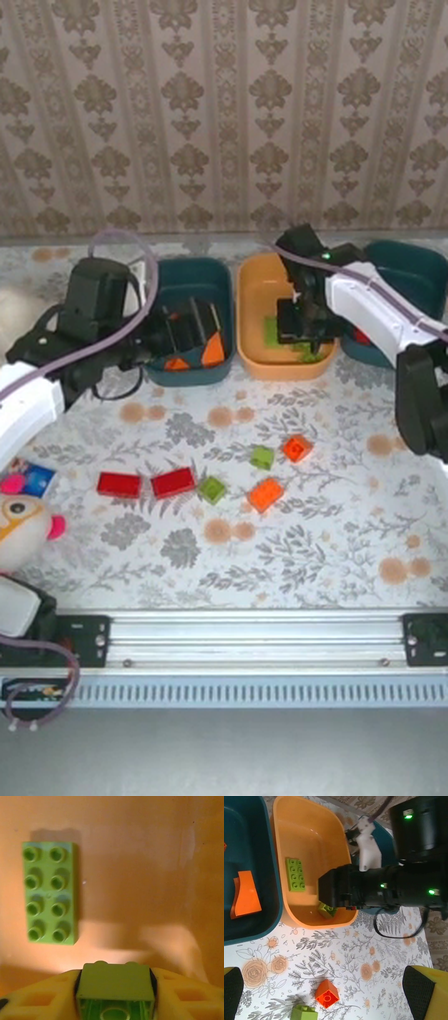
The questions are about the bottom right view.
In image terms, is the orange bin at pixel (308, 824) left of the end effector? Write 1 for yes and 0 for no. 1
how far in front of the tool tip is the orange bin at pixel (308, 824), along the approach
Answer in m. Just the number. 0.369
